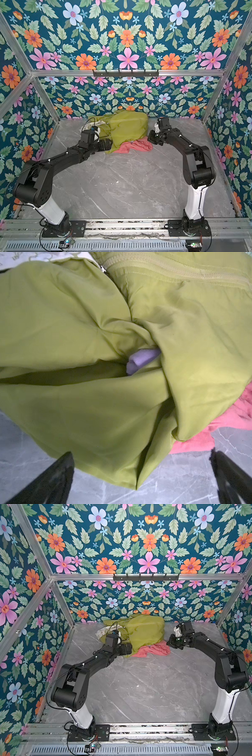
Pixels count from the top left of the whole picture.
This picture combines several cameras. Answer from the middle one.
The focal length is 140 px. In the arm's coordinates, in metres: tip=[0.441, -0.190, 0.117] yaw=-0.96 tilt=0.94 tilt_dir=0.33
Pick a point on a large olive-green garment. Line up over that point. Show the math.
Large olive-green garment: pixel (82, 339)
Going straight down, the gripper lands at: (128, 457)
Gap right in the image ≈ -0.054 m
Gap up in the image ≈ 0.097 m
Image right, in the arm's axes = (cos(yaw), sin(yaw)) = (cos(-0.96), sin(-0.96)) = (0.574, -0.819)
Image up, in the arm's axes = (-sin(yaw), cos(yaw)) = (0.819, 0.574)
Move = gap right × image right + gap up × image up = -0.054 × (0.574, -0.819) + 0.097 × (0.819, 0.574) = (0.048, 0.100) m
New position = tip + move = (0.441, -0.190) + (0.048, 0.100) = (0.489, -0.090) m
Distance to move = √(0.048² + 0.100²) = 0.111 m
Already lined up (within 0.02 m)? 0.111 ≥ 0.02, so no
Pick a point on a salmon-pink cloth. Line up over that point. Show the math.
Salmon-pink cloth: pixel (246, 413)
Going straight down, the gripper lands at: (128, 457)
Gap right in the image ≈ 0.202 m
Gap up in the image ≈ 0.053 m
Image right, in the arm's axes = (cos(yaw), sin(yaw)) = (cos(-0.96), sin(-0.96)) = (0.574, -0.819)
Image up, in the arm's axes = (-sin(yaw), cos(yaw)) = (0.819, 0.574)
Move = gap right × image right + gap up × image up = 0.202 × (0.574, -0.819) + 0.053 × (0.819, 0.574) = (0.159, -0.135) m
New position = tip + move = (0.441, -0.190) + (0.159, -0.135) = (0.600, -0.325) m
Distance to move = √(0.159² + (-0.135)²) = 0.209 m
Already lined up (within 0.02 m)? 0.209 ≥ 0.02, so no
